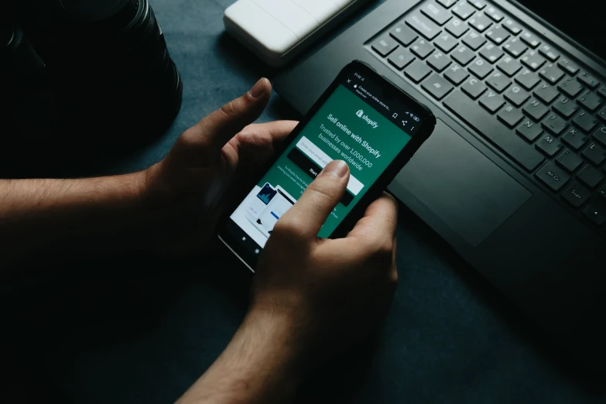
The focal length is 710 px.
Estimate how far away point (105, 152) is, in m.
0.532
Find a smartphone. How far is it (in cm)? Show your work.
Location: (324, 139)
Edges: (228, 246), (408, 94)
Apparent span = sqrt((408 - 228)^2 + (246 - 94)^2) = 236 px
Actual span ≈ 15.7 cm
Distance from the camera = focal length * actual span / apparent span = 710 * 15.7 / 236 = 47.2 cm
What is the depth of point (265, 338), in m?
0.427
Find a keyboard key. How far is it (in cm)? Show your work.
Location: (494, 131)
Edges: (448, 96), (538, 166)
Apparent span = sqrt((538 - 448)^2 + (166 - 96)^2) = 114 px
Actual span ≈ 8.0 cm
Distance from the camera = focal length * actual span / apparent span = 710 * 8.0 / 114 = 49.8 cm
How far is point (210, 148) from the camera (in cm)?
46.1
